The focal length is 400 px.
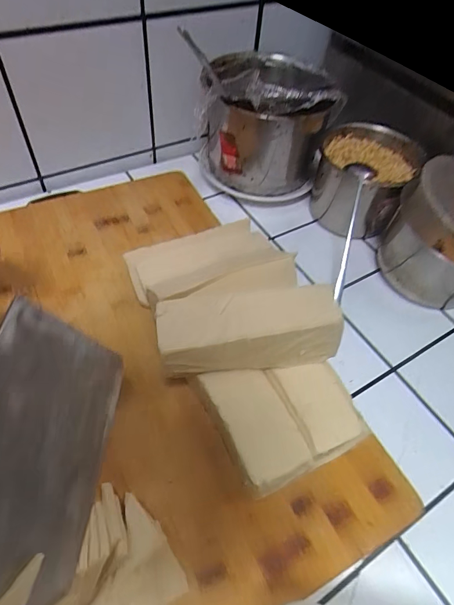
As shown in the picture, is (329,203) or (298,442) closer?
(298,442)

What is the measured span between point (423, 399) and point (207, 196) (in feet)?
1.114

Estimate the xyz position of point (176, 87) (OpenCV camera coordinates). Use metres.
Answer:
(-0.081, -0.347, 0.644)

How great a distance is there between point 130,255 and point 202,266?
6.9 centimetres

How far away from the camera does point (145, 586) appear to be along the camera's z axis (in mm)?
231

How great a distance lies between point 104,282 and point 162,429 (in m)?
0.159

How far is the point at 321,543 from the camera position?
10.61 inches

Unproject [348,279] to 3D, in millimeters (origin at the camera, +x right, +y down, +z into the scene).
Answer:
(139, -26, 456)

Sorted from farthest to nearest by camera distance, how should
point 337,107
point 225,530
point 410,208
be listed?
1. point 337,107
2. point 410,208
3. point 225,530

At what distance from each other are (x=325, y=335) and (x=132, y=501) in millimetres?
174

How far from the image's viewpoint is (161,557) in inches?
9.42

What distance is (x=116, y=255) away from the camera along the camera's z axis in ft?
1.341

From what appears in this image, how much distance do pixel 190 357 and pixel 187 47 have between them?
1.606 ft

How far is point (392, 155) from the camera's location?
18.81 inches

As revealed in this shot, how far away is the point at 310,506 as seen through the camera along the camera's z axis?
11.12 inches

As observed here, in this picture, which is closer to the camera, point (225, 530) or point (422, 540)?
point (225, 530)

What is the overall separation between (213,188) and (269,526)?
38.6cm

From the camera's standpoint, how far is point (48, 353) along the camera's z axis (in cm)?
22.7

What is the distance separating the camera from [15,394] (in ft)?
0.744

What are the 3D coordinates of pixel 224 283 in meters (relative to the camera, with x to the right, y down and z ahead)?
(-0.002, -0.016, 0.326)

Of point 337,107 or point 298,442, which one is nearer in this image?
point 298,442

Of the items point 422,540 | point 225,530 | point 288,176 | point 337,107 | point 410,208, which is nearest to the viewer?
point 225,530

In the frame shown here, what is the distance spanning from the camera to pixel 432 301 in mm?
427
